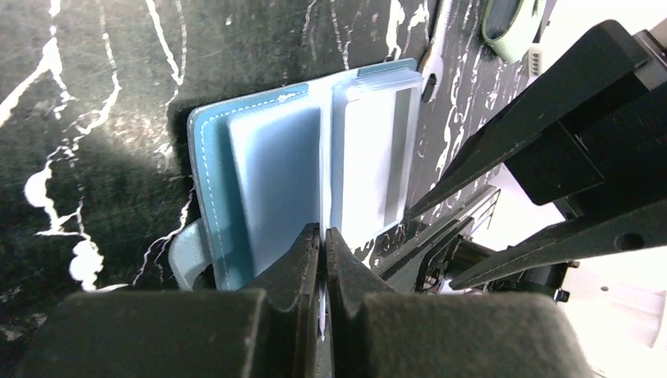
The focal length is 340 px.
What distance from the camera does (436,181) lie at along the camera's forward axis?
35.0 cm

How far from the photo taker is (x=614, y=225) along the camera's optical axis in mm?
147

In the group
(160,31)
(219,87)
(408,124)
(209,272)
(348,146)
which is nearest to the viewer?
(160,31)

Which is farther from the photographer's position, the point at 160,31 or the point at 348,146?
the point at 348,146

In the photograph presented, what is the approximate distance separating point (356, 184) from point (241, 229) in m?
0.067

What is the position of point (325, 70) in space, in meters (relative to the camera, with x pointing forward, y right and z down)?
(0.158, -0.001, -0.057)

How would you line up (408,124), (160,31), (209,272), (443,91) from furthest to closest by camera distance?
1. (443,91)
2. (408,124)
3. (209,272)
4. (160,31)

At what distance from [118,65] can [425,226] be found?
33.6 cm

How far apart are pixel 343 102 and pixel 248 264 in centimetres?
8.1

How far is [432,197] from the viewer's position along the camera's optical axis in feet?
0.611

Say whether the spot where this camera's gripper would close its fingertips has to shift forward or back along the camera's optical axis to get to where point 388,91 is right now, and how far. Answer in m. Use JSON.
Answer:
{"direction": "forward", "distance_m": 0.023}

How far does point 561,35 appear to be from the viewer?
0.536 m

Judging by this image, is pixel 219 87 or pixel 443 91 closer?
pixel 219 87

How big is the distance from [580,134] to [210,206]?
178 mm

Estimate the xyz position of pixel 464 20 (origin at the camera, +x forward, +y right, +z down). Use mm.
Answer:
(273, 111, -139)

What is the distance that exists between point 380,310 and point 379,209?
16.7cm

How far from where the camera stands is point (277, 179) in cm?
13.7

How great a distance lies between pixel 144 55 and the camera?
95 millimetres

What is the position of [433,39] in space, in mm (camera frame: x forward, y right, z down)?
(234, 74, -106)

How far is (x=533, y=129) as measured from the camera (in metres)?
0.160

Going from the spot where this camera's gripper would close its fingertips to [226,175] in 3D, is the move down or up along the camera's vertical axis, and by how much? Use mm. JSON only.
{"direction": "up", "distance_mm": 24}

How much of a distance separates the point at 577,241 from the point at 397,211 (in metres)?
0.092

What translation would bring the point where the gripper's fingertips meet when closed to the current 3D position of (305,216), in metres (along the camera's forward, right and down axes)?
(0.007, -0.008, -0.007)

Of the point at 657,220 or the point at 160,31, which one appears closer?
the point at 160,31

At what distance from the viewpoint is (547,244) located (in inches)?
6.41

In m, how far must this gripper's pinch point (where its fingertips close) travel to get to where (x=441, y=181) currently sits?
0.077

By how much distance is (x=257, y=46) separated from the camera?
0.124 metres
